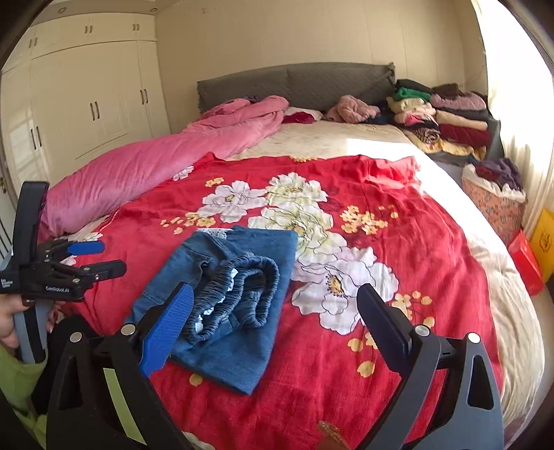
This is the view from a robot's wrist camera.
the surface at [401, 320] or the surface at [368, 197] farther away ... surface at [368, 197]
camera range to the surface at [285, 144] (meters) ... 0.99
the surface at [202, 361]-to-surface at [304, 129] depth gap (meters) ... 1.14
